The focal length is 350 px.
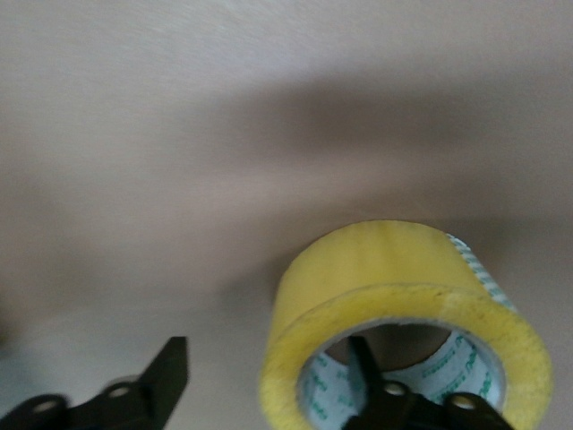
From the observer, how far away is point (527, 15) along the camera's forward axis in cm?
11.2

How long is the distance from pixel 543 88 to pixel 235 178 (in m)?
0.12

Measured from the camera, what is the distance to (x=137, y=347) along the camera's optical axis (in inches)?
7.12

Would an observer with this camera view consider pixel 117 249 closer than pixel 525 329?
No

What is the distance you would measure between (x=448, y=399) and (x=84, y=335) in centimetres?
17.4

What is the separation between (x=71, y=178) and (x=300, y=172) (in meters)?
0.10

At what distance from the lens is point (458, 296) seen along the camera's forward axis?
0.10 metres

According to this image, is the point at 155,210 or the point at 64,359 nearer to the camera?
the point at 155,210

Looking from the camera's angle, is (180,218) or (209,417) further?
(209,417)

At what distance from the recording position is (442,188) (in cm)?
13.6

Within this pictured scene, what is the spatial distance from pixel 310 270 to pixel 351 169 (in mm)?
42

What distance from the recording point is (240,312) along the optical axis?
167 millimetres

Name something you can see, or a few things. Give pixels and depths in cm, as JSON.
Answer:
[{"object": "tape", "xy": [394, 269], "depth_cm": 11.4}]

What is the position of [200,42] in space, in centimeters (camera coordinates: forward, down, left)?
(12.4, -6.3, 3.2)

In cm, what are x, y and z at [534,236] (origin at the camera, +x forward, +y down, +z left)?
(13.9, 0.7, -9.9)

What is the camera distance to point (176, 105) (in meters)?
0.13

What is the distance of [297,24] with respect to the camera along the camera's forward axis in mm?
119

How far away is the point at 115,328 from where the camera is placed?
6.99 inches
